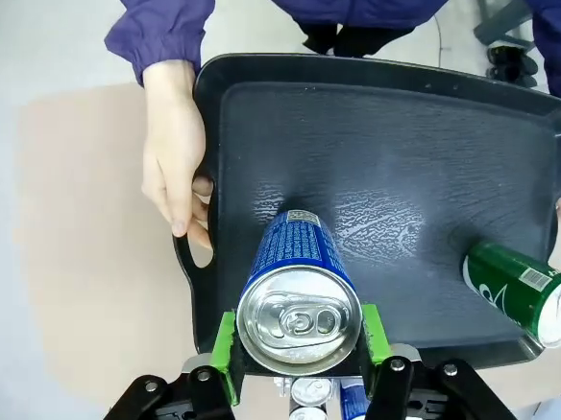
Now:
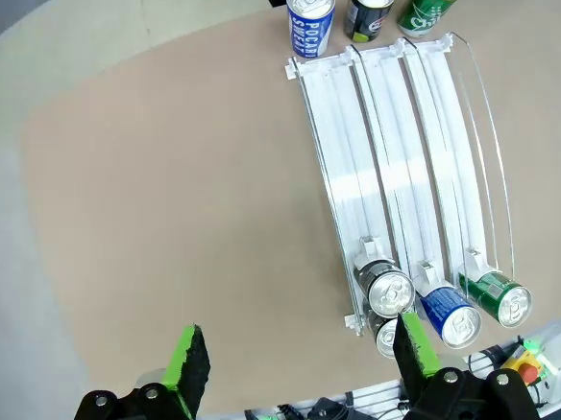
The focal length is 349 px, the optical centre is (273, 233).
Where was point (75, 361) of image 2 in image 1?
[28, 303]
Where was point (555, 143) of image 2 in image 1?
hidden
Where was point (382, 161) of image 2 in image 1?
hidden
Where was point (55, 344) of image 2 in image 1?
[13, 282]
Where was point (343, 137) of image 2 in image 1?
hidden
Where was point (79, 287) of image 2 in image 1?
[47, 285]
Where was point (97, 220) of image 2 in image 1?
[75, 234]
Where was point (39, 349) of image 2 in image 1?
out of view
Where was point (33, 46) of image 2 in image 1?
out of view
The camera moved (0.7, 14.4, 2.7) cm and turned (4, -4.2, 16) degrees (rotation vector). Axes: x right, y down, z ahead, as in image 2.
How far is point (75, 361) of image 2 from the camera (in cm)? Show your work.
In image 1: (28, 303)
Lens distortion: too large to triangulate
Estimated depth ≈ 157.7 cm
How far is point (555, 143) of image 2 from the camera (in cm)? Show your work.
In image 1: hidden, so can't triangulate
Estimated depth ≈ 42.3 cm
